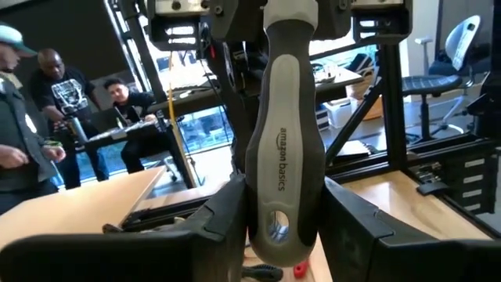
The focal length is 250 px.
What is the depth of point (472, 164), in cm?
63.3
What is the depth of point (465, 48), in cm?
160.1
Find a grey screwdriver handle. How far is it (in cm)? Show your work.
Location: (286, 153)
Opposite edges: (254, 133), (318, 133)
Size in the image = 318 - 254 = 64 px
Physical size ~ 2.4 cm
Distance = focal length * physical size / size in the image = 250 * 2.4 / 64 = 9.4 cm
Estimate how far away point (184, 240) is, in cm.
3.9
